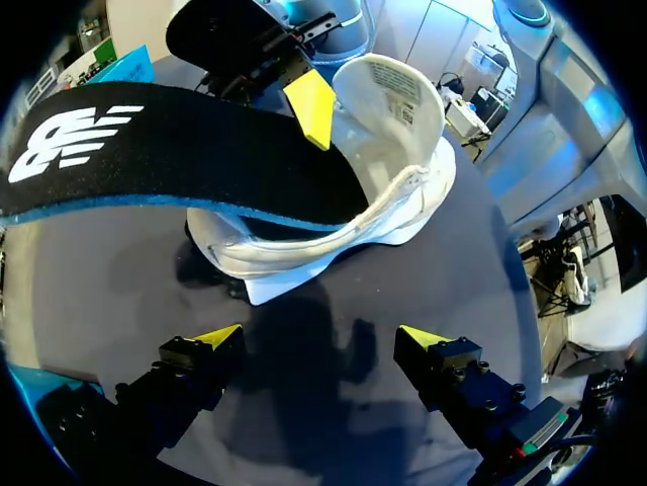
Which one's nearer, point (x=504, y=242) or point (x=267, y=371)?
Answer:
point (x=267, y=371)
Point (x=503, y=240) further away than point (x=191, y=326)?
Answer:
yes
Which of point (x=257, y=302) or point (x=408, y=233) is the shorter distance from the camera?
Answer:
point (x=257, y=302)
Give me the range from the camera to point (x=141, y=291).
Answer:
~6.4 inches
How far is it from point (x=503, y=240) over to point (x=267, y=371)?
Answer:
~14.2 inches
